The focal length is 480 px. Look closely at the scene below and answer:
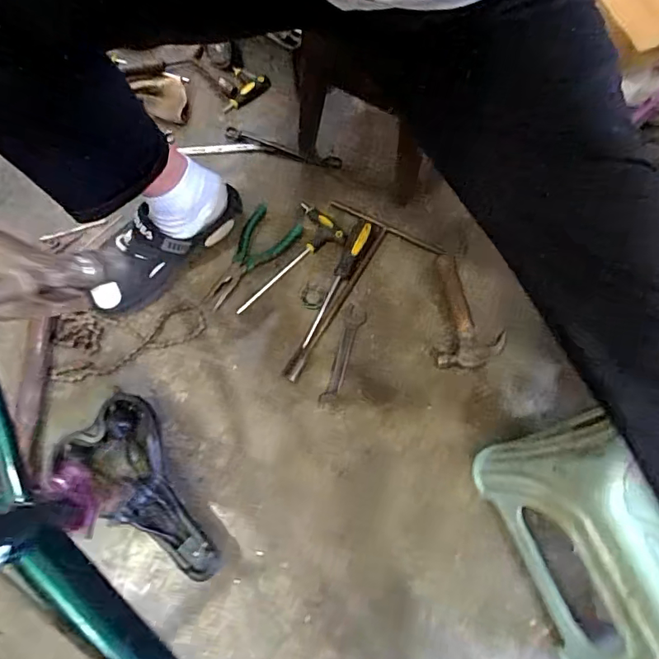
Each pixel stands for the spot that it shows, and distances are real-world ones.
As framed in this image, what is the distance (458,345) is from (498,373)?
7.1 centimetres

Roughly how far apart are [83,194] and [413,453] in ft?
1.68

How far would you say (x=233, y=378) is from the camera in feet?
2.29

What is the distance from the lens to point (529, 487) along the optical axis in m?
0.52

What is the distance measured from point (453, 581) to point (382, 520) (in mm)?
109

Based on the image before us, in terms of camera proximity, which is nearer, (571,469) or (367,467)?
(571,469)

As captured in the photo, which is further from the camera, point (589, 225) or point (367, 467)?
point (367, 467)

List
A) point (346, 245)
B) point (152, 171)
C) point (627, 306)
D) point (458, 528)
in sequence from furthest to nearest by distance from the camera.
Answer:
point (346, 245) → point (458, 528) → point (152, 171) → point (627, 306)

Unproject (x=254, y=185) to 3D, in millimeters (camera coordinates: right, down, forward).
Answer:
(-129, -246, 806)

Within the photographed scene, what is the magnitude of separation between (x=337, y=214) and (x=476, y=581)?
0.56 meters

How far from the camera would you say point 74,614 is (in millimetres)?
308

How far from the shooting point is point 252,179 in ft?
2.66

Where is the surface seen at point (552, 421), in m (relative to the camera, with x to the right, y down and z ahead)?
(0.300, 0.121, 0.665)

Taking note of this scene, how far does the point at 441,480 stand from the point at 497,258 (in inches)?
13.43

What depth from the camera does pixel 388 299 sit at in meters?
0.73

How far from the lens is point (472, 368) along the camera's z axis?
70.3 centimetres

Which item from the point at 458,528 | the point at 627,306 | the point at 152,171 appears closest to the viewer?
the point at 627,306

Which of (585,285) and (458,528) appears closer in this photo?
(585,285)

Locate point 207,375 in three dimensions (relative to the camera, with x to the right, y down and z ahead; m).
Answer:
(-0.178, 0.064, 0.700)

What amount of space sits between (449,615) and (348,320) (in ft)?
1.30

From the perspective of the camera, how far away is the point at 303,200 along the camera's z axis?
2.612 feet

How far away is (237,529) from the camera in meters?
0.63

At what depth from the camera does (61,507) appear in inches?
15.29
